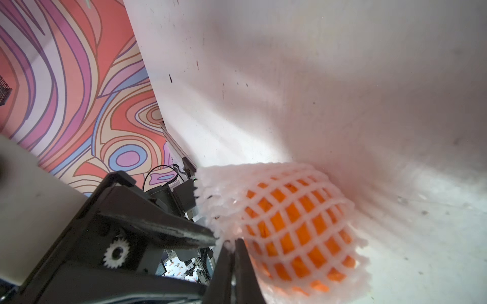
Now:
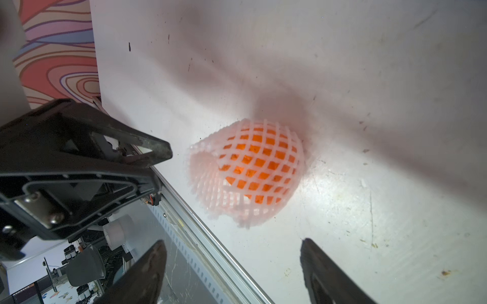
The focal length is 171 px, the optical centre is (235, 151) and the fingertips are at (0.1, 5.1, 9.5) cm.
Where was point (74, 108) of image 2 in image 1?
[111, 199]
